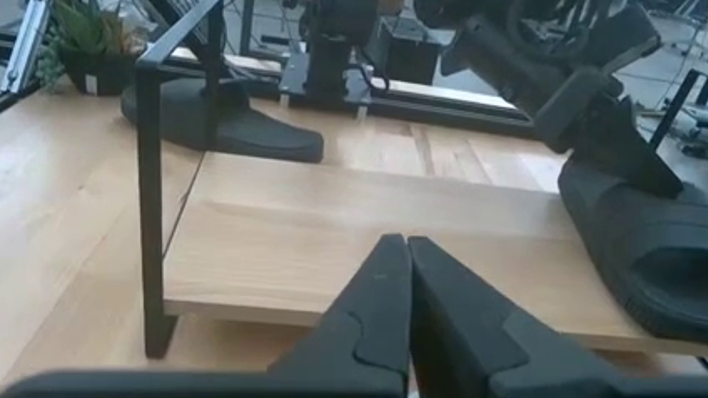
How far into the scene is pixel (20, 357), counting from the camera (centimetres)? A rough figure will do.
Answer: 30 centimeters.
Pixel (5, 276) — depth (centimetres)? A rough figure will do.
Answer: 35 centimeters.
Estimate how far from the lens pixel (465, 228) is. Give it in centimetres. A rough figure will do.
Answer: 43 centimeters.
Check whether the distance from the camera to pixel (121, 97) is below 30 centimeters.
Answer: No.
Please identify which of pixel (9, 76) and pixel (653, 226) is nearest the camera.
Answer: Pixel (653, 226).
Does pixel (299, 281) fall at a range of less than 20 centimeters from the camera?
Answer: No.
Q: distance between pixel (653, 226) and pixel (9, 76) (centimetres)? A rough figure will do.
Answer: 67 centimeters.
